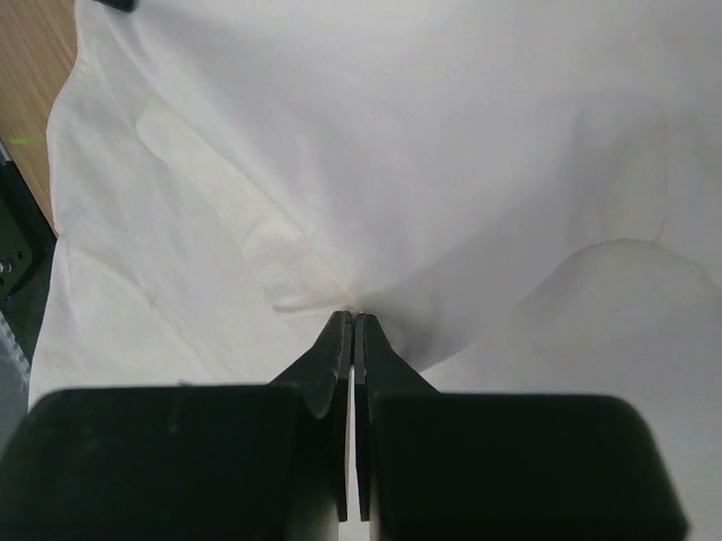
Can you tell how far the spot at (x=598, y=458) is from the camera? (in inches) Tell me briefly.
1.2 in.
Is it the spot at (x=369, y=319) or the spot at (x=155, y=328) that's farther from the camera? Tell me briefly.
I think the spot at (x=155, y=328).
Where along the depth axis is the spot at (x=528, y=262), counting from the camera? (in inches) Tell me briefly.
That's 5.9 in.
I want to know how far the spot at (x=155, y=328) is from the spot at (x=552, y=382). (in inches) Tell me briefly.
About 8.5 in, straight-line.
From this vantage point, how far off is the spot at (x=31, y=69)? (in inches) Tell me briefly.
I'd estimate 10.5 in.
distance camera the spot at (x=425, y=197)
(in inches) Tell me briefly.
About 6.4 in.
